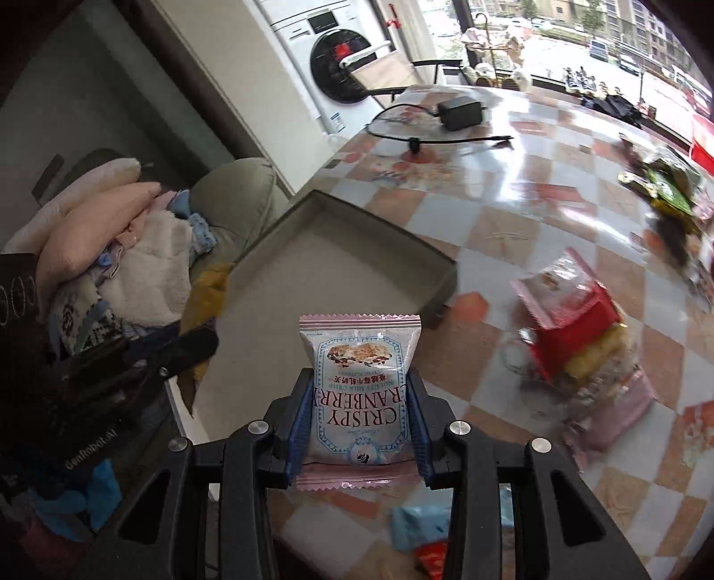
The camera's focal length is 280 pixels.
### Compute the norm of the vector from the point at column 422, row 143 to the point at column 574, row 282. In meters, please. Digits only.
0.288

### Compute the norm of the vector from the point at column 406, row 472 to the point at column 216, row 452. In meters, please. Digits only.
0.071

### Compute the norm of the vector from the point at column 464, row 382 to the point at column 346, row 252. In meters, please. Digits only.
0.174

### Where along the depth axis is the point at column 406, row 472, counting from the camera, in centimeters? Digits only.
9.3

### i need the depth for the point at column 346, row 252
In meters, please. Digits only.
0.285

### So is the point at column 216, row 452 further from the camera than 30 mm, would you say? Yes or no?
Yes.

